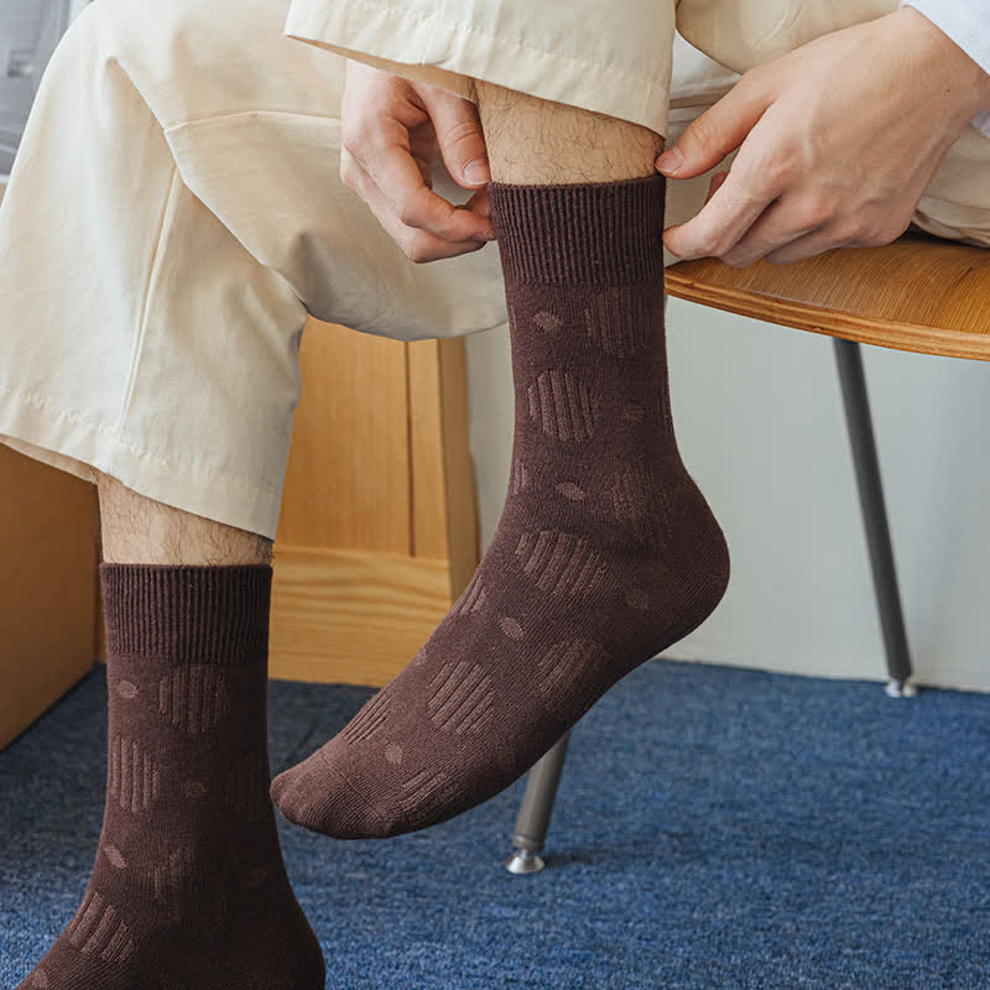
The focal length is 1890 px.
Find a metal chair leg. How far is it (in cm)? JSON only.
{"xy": [875, 515], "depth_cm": 165.1}
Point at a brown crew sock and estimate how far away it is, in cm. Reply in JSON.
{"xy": [555, 532], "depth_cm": 94.2}
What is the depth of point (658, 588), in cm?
96.4
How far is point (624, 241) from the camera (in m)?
0.907
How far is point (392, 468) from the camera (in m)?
1.828
